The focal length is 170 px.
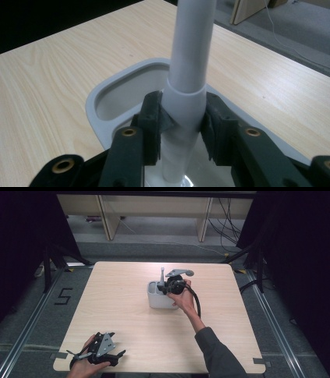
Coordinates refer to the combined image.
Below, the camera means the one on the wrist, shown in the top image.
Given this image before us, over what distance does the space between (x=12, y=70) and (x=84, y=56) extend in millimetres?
127

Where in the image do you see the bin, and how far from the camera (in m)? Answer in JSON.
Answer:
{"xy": [101, 117], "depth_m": 0.112}

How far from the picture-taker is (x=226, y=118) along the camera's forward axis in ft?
0.25

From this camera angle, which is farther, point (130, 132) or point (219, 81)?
point (219, 81)

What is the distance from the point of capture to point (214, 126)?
0.08 m

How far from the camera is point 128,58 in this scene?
312mm

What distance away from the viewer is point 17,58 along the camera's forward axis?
0.32 meters

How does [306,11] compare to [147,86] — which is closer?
[147,86]

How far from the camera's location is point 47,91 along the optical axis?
0.879 ft

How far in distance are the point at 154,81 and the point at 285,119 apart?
196 mm

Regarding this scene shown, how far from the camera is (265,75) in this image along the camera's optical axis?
10.97 inches

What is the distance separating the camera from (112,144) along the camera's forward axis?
0.06m

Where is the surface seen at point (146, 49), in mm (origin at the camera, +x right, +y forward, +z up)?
(-35, 328, 85)

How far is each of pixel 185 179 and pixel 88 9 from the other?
492 mm

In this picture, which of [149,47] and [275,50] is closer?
[149,47]

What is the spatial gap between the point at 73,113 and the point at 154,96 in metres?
0.19

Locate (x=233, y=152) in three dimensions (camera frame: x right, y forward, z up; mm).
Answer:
(30, 74, -26)

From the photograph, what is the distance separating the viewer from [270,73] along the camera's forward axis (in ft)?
0.92
